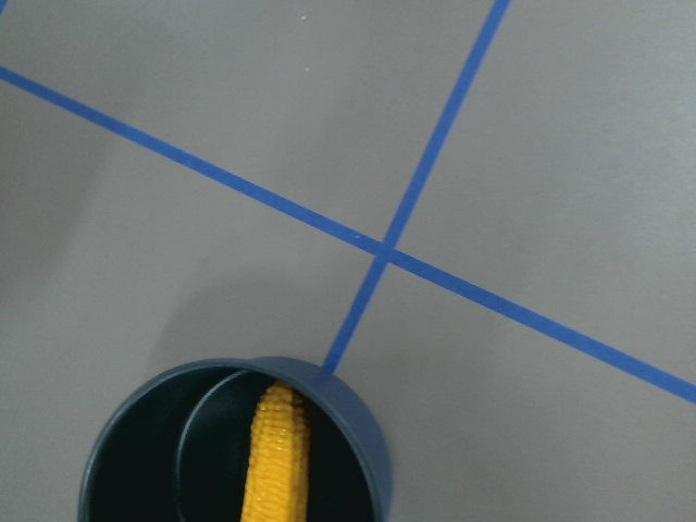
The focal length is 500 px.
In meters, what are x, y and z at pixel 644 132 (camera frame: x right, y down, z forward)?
(0.189, -0.081, 0.319)

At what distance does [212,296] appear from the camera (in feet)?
1.210

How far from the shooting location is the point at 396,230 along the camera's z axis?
346 millimetres

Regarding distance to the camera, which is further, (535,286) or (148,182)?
(148,182)

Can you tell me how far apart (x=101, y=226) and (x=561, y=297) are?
1.119 feet

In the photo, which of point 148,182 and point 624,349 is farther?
point 148,182

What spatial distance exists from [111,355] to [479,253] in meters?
0.282

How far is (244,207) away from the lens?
1.216 feet

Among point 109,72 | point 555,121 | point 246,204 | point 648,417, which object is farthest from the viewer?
point 109,72

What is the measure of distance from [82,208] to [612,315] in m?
0.394

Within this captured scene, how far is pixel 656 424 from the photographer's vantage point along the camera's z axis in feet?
0.991

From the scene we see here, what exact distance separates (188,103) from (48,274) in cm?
17.6

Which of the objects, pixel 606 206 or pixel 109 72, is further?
pixel 109 72

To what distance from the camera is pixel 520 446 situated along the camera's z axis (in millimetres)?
316

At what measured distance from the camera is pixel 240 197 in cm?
37.2

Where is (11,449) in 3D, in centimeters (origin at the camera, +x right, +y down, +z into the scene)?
(-26.4, 15.0, 39.1)

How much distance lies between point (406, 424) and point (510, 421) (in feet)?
0.218

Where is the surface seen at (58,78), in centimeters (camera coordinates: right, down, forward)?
(-24.1, -15.0, 41.5)

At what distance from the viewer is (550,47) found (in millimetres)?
336

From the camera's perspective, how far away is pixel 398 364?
33.7cm

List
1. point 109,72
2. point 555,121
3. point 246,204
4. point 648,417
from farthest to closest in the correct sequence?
point 109,72 > point 246,204 > point 555,121 > point 648,417

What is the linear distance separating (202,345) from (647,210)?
0.313 m

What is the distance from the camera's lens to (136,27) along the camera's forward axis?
0.404 metres
